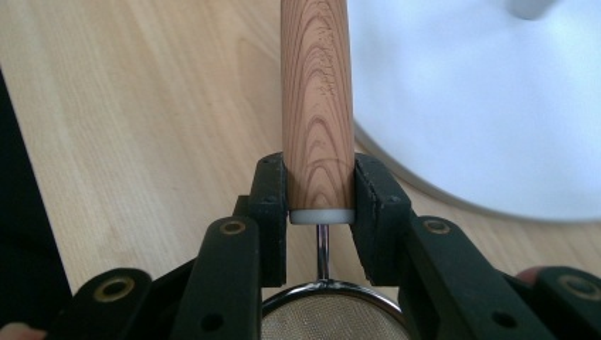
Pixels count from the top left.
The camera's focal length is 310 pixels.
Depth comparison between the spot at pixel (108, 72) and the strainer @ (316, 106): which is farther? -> The spot at pixel (108, 72).
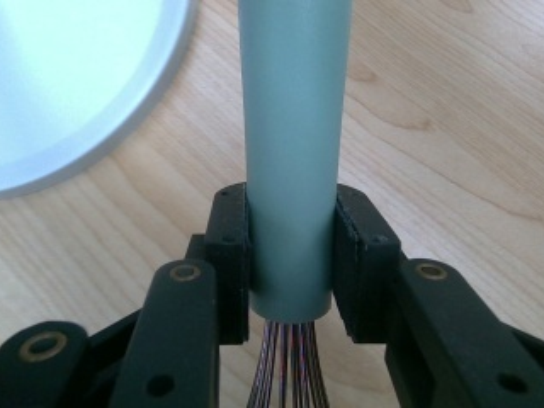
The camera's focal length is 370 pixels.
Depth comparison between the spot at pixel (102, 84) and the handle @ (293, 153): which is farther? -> The spot at pixel (102, 84).
